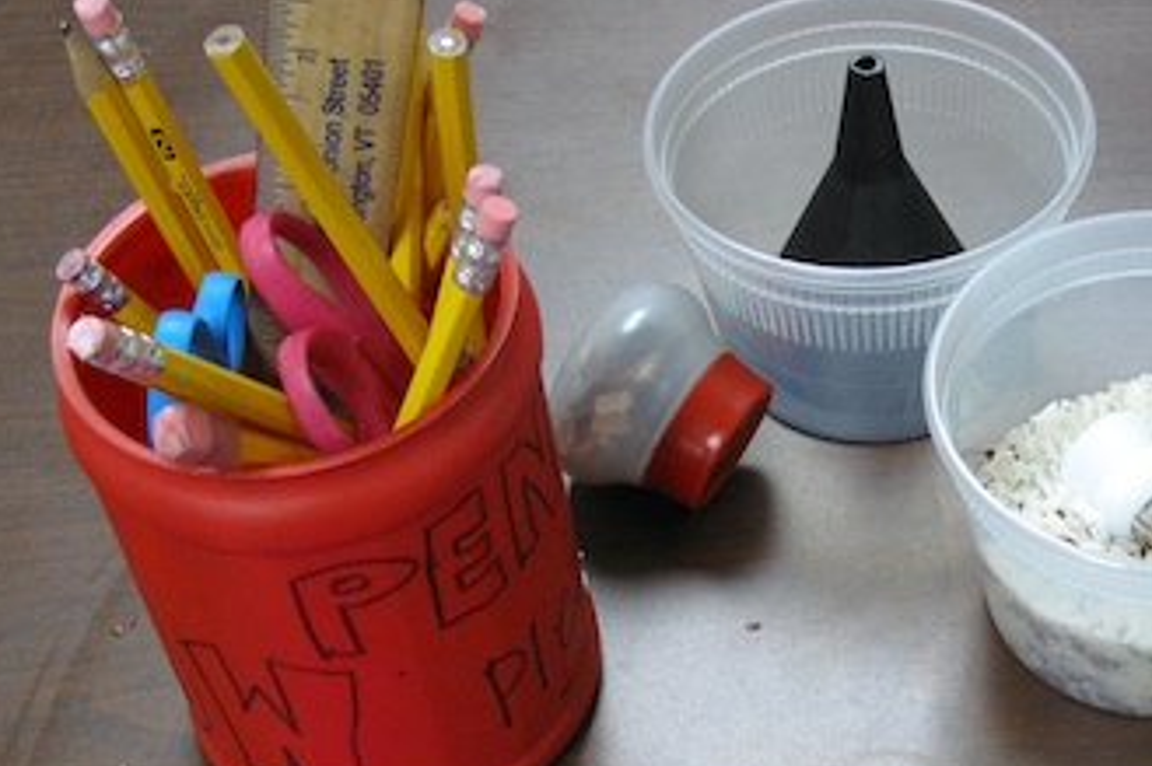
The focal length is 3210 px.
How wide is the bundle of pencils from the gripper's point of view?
Approx. 9.5 cm

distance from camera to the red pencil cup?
Approx. 64.7 cm

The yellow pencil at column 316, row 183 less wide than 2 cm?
Yes

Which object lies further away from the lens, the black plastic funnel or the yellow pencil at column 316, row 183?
The black plastic funnel

